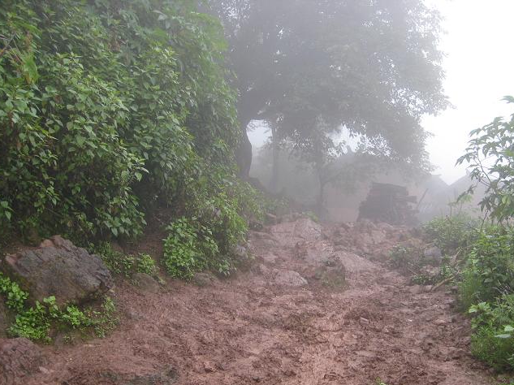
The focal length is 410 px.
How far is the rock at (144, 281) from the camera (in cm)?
535.9
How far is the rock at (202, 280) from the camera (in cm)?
615.2
